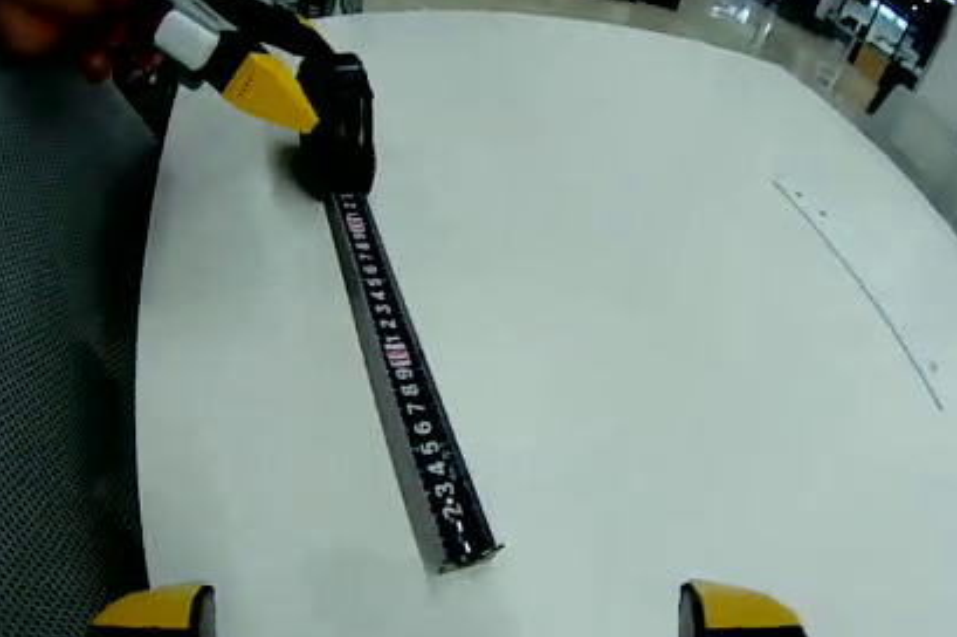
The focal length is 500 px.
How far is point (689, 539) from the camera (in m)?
0.21
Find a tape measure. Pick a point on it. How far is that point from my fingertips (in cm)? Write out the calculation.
Where the fingertips would meet: pixel (465, 586), depth ≈ 12.5 cm
Tape measure: pixel (434, 481), depth ≈ 20.1 cm
Ahead = object depth - fingertip depth = 20.1 - 12.5 = 7.6 cm
Right of the fingertips ≈ -1.1 cm
Down from the fingertips ≈ -1.1 cm
Total distance = √(ahead² + right² + down²) = √(7.6² + (-1.1)² + (-1.1)²) = 7.8 cm
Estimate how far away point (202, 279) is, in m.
0.26
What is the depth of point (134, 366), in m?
0.25
